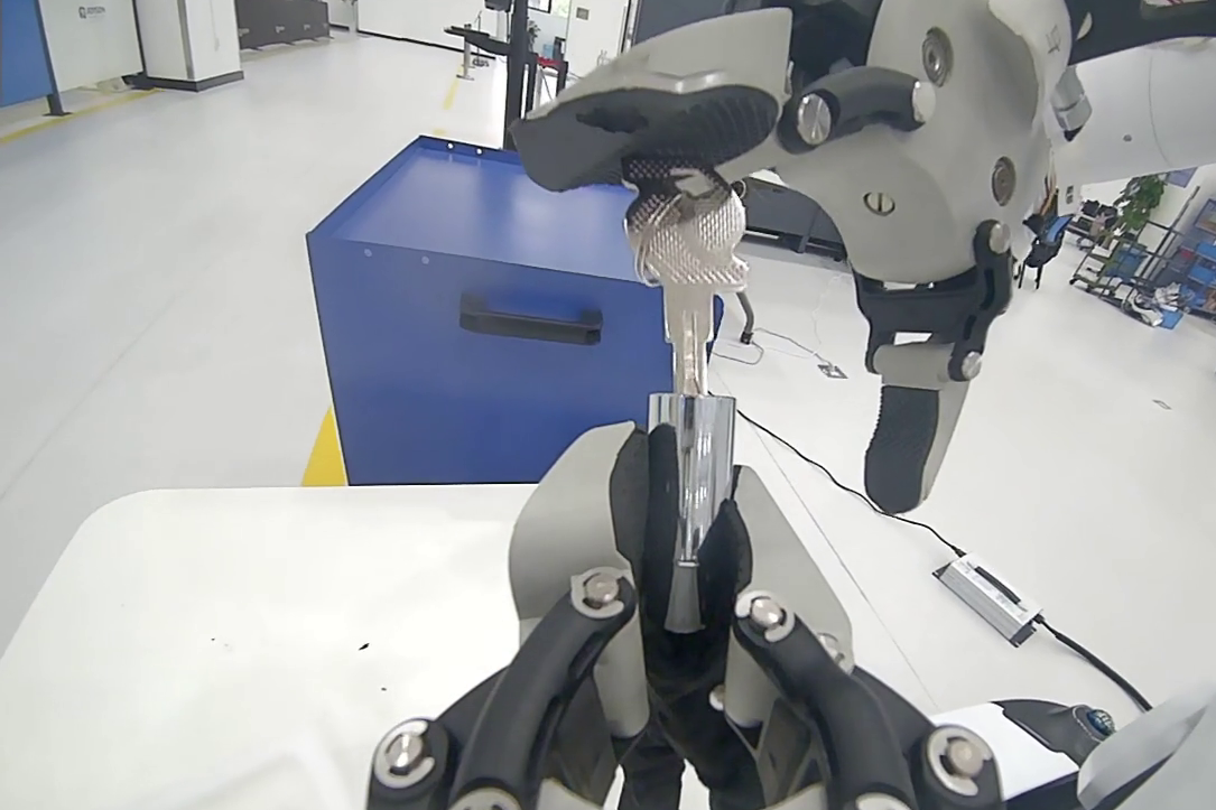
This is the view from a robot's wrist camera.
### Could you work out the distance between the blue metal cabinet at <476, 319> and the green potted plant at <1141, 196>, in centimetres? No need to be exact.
769cm

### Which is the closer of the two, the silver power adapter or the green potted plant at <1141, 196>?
The silver power adapter

